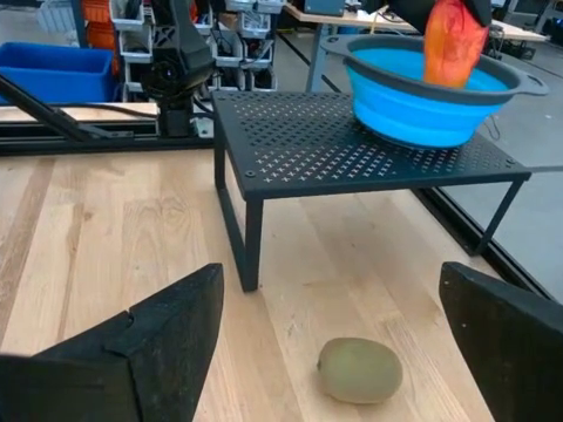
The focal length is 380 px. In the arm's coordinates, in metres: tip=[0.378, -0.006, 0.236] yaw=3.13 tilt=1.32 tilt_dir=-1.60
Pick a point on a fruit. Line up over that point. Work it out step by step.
Fruit: pixel (455, 42)
Spot straight below the gripper: below the picture
Gap right in the picture ≈ 0.147 m
Gap up in the picture ≈ 0.325 m
Picture right, in the arm's axes = (cos(yaw), sin(yaw)) = (cos(3.13), sin(3.13)) = (-1.000, 0.012)
Picture up, in the arm's axes = (-sin(yaw), cos(yaw)) = (-0.012, -1.000)
Move = gap right * picture right + gap up * picture up = 0.147 * (-1.000, 0.012) + 0.325 * (-0.012, -1.000) = (-0.151, -0.323) m
Target = tip + move = (0.378, -0.006) + (-0.151, -0.323) = (0.227, -0.329) m
Distance to move = sqrt((-0.151)^2 + (-0.323)^2) = 0.357 m
Lined up before moving (within 0.02 m)? 0.357 >= 0.02, so no
